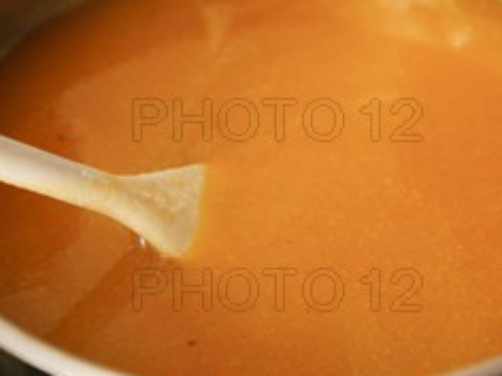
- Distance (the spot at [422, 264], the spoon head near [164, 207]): 3.4 inches.
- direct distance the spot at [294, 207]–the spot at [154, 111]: 2.9 inches.
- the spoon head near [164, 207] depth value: 24.2 inches.
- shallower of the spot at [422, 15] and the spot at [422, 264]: The spot at [422, 264].
